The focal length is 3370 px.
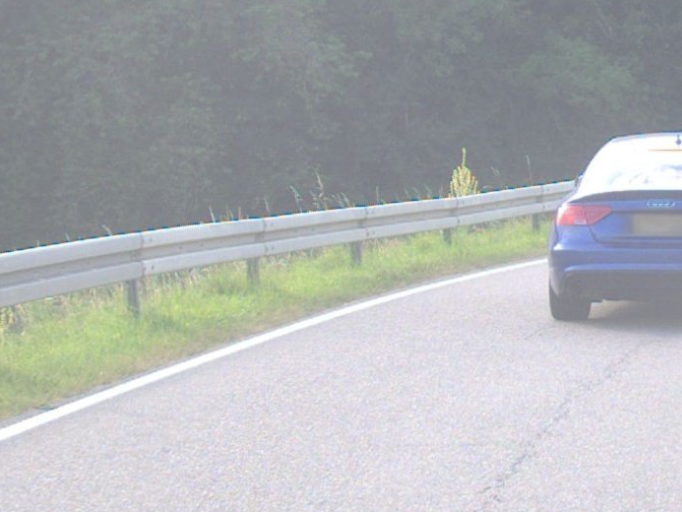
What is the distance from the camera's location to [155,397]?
18143 mm

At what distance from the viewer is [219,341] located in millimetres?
22027

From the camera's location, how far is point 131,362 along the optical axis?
788 inches

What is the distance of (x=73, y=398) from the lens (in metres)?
18.2

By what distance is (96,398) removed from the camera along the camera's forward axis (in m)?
18.4

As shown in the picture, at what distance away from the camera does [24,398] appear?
17.8m

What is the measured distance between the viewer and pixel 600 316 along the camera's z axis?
23922 mm
